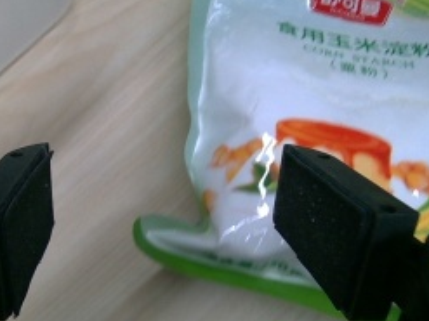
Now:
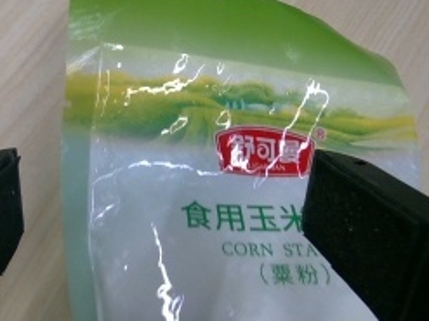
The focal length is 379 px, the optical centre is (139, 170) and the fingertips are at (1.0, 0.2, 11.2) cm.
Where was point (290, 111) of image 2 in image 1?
out of view
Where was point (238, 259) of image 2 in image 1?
[314, 54]
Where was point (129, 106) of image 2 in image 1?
out of view
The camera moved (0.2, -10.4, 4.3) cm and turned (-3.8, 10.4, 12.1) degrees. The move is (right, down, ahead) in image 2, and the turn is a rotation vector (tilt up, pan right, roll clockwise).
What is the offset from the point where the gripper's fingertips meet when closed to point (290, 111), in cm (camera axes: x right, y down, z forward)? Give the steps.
Same point in image 1: out of view, so can't triangulate
Estimated depth ≈ 13.9 cm
Right of the camera = (x − centre x) × depth / focal length = (290 − 139) × 13.9 / 379 = 5.5 cm
Down from the camera = (y − centre y) × depth / focal length = (111 − 170) × 13.9 / 379 = -2.2 cm
From the fingertips = (right, down, depth) − fingertips = (5.5, -2.2, 13.9) − (1.0, 0.2, 11.2) = (4.5, -2.4, 2.7) cm
Between the fingers? no
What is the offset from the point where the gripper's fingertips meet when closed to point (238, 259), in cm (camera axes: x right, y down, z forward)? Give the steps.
Same point in image 1: (314, 54)
Lens distortion: small
Without the rotation = (314, 54) rotated by (3.8, -10.4, -12.1) degrees = (211, 7)
Disparity in y = 7 − 259 = -252 px
Pixels from centre = 7 − 170 = -163 px
Depth = (focal length × move down − pixels from centre × move ahead) / disparity = (379 × (-10.4) − (-163) × 4.3) / (-252) = (-3941.6 − (-700.9)) / (-252) = -3240.7 / (-252) = 12.9 cm
Right of the camera = (x − centre x) × depth / focal length = (238 − 139) × 12.9 / 379 = 3.4 cm
Down from the camera = (y − centre y) × depth / focal length = (259 − 170) × 12.9 / 379 = 3.0 cm
From the fingertips = (right, down, depth) − fingertips = (3.4, 3.0, 12.9) − (1.0, 0.2, 11.2) = (2.4, 2.8, 1.7) cm
Between the fingers? no
